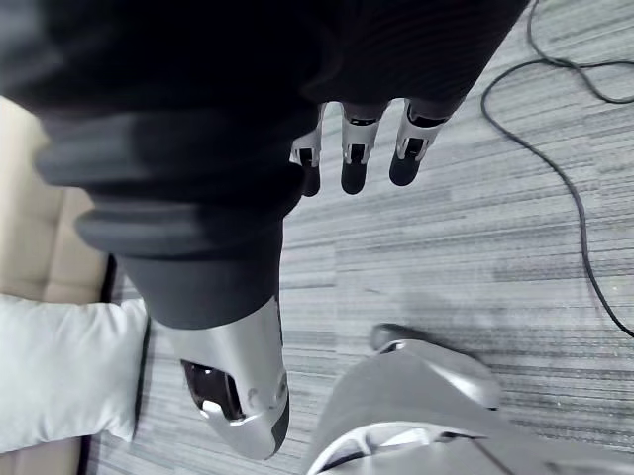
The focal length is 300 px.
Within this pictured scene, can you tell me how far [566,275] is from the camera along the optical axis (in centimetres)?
48.3

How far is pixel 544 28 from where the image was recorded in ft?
1.885

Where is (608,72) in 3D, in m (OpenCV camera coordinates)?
(0.522, -0.309, 0.506)

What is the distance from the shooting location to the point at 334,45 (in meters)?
0.055

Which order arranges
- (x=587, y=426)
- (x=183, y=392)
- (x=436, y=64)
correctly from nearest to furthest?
(x=436, y=64) → (x=587, y=426) → (x=183, y=392)

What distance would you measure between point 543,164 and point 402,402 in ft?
1.752

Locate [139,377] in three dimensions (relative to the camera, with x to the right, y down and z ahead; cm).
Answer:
(-51.0, 38.5, 89.4)

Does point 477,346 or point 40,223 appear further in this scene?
point 40,223

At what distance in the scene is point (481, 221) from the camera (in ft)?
1.821

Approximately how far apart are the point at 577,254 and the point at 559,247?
2.6 cm

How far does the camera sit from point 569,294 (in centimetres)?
47.7

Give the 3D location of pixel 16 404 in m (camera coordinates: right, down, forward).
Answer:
(-0.696, 0.369, 0.691)

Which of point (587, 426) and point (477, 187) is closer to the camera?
point (587, 426)

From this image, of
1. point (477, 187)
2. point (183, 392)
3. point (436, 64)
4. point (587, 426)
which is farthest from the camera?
point (183, 392)

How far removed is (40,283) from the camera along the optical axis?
2.835 feet

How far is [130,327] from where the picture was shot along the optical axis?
2.998ft

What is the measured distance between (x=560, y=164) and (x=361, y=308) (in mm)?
439

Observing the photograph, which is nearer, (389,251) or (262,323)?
(262,323)

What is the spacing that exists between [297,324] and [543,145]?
59.4cm

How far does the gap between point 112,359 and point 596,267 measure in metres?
1.116

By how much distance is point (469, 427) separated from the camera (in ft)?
0.574

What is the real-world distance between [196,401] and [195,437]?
837mm

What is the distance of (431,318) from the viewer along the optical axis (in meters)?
0.559
